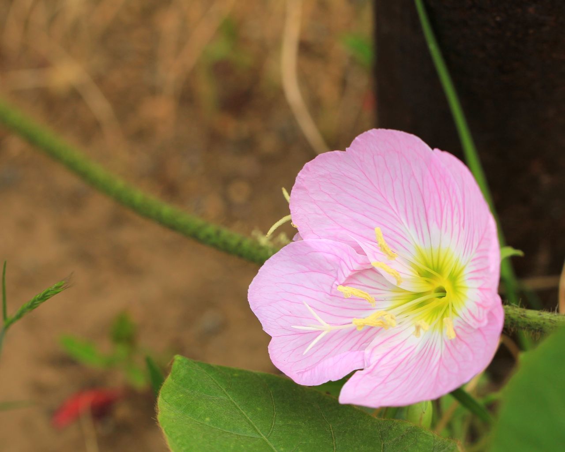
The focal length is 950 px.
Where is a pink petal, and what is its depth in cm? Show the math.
Location: (422, 363)
Endpoints: (339, 394), (501, 330)
Span in pixels = √((501 − 339)² + (394 − 330)²) = 174 px
True span ≈ 2.7 cm
Distance from the camera = focal length × true span / span in pixels = 950 × 2.7 / 174 = 14.7 cm
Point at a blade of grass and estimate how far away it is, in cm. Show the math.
Location: (35, 303)
Endpoints: (2, 330), (66, 280)
Span in pixels = √((66 − 2)² + (330 − 280)²) = 81 px
True span ≈ 1.4 cm
Distance from the camera = focal length × true span / span in pixels = 950 × 1.4 / 81 = 16.4 cm
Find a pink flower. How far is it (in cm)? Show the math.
Location: (384, 274)
Endpoints: (366, 405), (404, 134)
Span in pixels = √((404 − 366)² + (405 − 134)²) = 274 px
True span ≈ 4.7 cm
Distance from the camera = focal length × true span / span in pixels = 950 × 4.7 / 274 = 16.3 cm
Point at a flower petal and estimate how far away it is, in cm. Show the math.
Location: (378, 193)
Endpoints: (291, 193), (457, 195)
Span in pixels = √((457 − 291)² + (195 − 193)²) = 166 px
True span ≈ 2.8 cm
Distance from the camera = focal length × true span / span in pixels = 950 × 2.8 / 166 = 16.0 cm
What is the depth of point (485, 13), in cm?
18.8
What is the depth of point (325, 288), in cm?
16.6
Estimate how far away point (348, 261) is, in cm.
16.5
